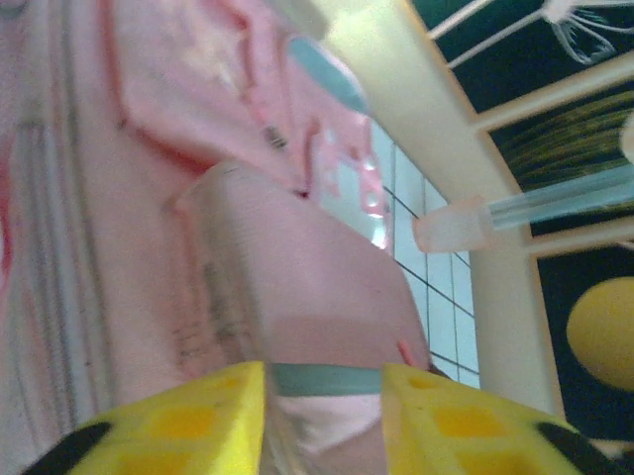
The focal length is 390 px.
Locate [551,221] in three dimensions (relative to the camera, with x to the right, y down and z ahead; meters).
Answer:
(0.457, -0.036, 0.752)

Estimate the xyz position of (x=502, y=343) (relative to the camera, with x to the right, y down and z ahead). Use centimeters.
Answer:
(34.3, 19.1, 71.2)

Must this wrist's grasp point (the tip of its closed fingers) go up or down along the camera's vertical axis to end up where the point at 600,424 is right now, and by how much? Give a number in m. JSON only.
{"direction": "down", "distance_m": 0.246}

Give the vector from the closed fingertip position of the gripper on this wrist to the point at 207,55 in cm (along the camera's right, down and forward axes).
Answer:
(-6.3, -14.0, 13.0)

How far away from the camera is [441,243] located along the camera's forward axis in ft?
1.860

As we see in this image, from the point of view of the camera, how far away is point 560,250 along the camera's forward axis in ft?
2.368

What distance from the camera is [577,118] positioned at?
23.10 inches

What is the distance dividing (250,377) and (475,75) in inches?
22.44

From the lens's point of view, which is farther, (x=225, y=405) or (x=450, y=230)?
(x=450, y=230)

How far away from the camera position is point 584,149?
2.117ft

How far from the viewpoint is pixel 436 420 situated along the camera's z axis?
0.217 ft

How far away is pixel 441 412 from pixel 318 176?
22.6 centimetres

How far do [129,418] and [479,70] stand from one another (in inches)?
23.08

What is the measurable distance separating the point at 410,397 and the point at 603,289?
75.1 centimetres

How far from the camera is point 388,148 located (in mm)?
588

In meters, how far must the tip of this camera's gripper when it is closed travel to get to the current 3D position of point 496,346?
0.723

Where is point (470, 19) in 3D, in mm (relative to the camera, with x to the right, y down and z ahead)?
(186, -264, 465)

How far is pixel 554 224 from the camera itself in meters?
0.747

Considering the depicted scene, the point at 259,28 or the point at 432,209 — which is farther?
the point at 432,209

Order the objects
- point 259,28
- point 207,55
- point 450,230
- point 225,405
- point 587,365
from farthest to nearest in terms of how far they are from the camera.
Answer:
point 587,365 > point 450,230 > point 259,28 > point 207,55 > point 225,405

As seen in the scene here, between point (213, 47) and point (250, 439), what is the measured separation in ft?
0.725

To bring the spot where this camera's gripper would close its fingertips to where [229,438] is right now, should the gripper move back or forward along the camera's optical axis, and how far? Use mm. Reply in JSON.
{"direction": "back", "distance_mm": 34}

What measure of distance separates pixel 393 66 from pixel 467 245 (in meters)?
0.266

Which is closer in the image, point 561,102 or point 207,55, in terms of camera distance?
point 207,55

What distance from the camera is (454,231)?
54.3 cm

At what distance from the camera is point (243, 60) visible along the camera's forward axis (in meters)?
0.250

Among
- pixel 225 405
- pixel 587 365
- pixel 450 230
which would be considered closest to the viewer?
pixel 225 405
